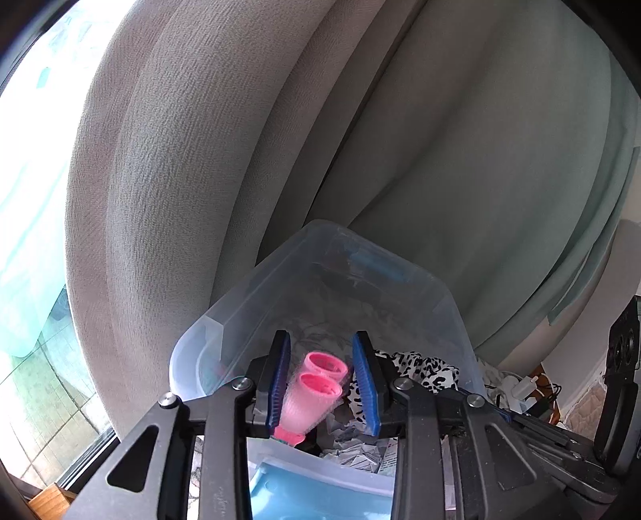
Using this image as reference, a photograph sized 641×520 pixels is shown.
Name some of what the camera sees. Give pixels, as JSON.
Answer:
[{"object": "pink mesh hair rollers", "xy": [313, 396]}]

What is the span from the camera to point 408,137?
34.2 centimetres

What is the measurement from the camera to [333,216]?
0.438 metres

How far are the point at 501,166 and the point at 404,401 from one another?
0.439m

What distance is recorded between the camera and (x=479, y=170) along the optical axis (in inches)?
12.71

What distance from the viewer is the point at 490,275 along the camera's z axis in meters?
0.390

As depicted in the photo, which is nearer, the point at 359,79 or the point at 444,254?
the point at 359,79

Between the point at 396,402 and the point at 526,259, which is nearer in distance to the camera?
the point at 396,402

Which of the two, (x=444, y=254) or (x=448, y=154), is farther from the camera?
(x=444, y=254)

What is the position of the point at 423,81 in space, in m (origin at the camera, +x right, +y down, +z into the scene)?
(0.173, -0.322, 0.286)

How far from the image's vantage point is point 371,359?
0.093 metres

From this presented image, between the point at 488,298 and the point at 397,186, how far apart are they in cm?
28.9

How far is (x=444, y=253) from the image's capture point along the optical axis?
16.27 inches

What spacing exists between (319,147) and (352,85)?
123mm

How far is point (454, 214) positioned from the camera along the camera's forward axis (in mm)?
372

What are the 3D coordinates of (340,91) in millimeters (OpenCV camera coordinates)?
(33, -290, 310)

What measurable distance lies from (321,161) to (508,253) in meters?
0.382
